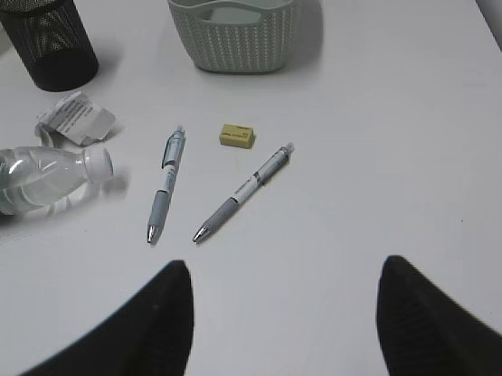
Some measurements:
### A robot computes the horizontal offset from the blue pen located at (175, 144) to the bottle located at (39, 175) in image pixels, with x increasing rightward. Is that offset positive or negative?
negative

### Would the bottle located at (39, 175) have to move leftward in the picture to reach its centre?
no

### If the blue pen located at (175, 144) were shoved to the left across the picture, would it head toward the middle or the edge?
the edge

